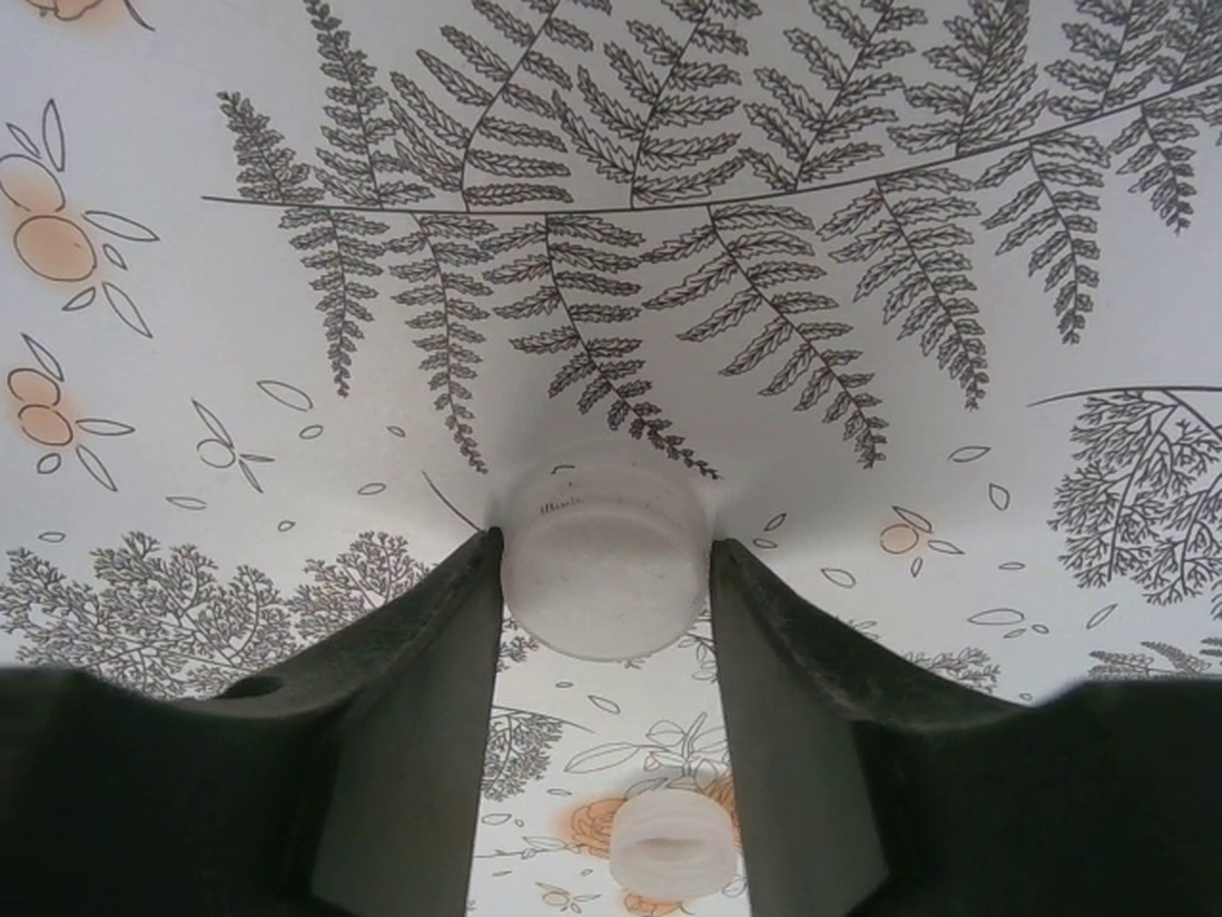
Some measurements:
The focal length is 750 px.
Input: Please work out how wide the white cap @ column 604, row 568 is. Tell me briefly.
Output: Somewhere near 3.8 centimetres.
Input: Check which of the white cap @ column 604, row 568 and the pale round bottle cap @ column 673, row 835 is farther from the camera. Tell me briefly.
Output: The pale round bottle cap is the more distant one.
